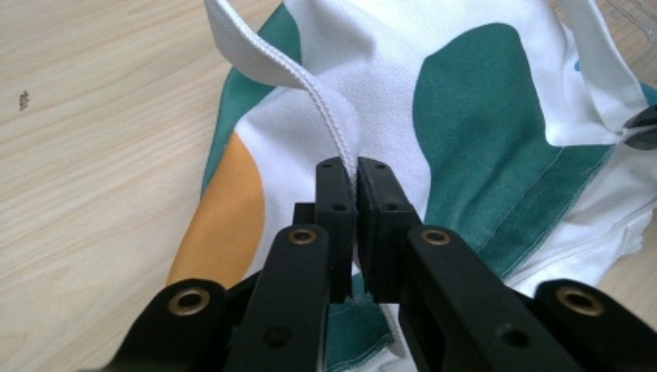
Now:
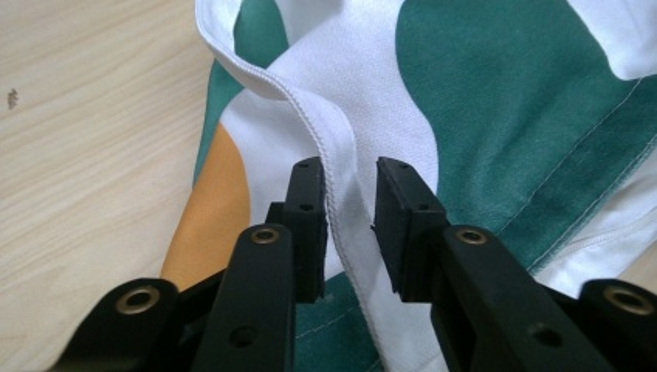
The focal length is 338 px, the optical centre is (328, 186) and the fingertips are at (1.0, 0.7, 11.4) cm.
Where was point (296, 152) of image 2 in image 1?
[305, 166]
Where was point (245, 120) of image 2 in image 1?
[259, 131]
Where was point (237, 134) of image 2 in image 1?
[251, 143]
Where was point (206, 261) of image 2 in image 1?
[216, 263]
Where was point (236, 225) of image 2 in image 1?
[249, 230]
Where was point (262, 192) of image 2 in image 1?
[276, 201]
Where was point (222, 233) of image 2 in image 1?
[234, 236]
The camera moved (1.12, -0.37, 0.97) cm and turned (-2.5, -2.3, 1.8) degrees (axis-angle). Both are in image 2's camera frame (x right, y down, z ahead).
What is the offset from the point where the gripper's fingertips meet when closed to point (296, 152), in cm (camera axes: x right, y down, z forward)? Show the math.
In image 1: (305, 166)
Lens distortion: small
Corrected for the turn = (305, 166) rotated by (2.5, 2.3, -1.8) degrees = (318, 152)
Shift in x = 318 - 296 = 22 px
Pixels from centre = 318 - 328 = -10 px
Depth = (focal length * move right - pixels from centre * move ahead) / shift = (338 * 1.12 - (-10) * 0.97) / 22 = (378.56 - (-9.7)) / 22 = 388.26 / 22 = 17.6 cm
Right of the camera = (x - centre x) * depth / focal length = (296 - 328) * 17.6 / 338 = -1.7 cm
Down from the camera = (y - centre y) * depth / focal length = (152 - 186) * 17.6 / 338 = -1.8 cm
From the fingertips = (right, down, depth) - fingertips = (-1.7, -1.8, 17.6) - (1.0, 0.7, 11.4) = (-2.7, -2.5, 6.2) cm
Is that point where the fingertips would close? no
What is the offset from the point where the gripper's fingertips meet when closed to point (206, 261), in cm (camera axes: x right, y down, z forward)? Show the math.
In image 1: (216, 263)
Lens distortion: small
Corrected for the turn = (216, 263) rotated by (2.5, 2.3, -1.8) degrees = (234, 250)
Shift in x = 234 - 206 = 28 px
Pixels from centre = 234 - 328 = -94 px
Depth = (focal length * move right - pixels from centre * move ahead) / shift = (338 * 1.12 - (-94) * 0.97) / 28 = (378.56 - (-91.18)) / 28 = 469.74 / 28 = 16.8 cm
Right of the camera = (x - centre x) * depth / focal length = (206 - 328) * 16.8 / 338 = -6.1 cm
Down from the camera = (y - centre y) * depth / focal length = (261 - 186) * 16.8 / 338 = 3.7 cm
From the fingertips = (right, down, depth) - fingertips = (-6.1, 3.7, 16.8) - (1.0, 0.7, 11.4) = (-7.1, 3.0, 5.4) cm
Is that point where the fingertips would close? no
